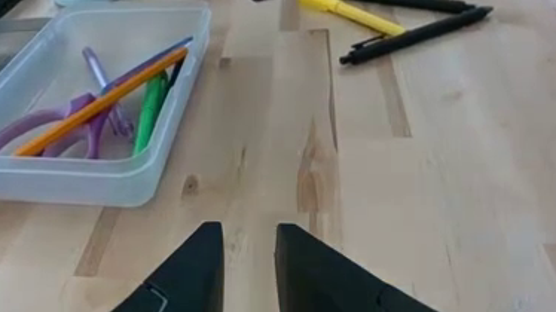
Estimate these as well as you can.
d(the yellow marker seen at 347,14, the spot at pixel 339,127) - 15.7 centimeters
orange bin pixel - not in the image
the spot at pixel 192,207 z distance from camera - 26.4 centimeters
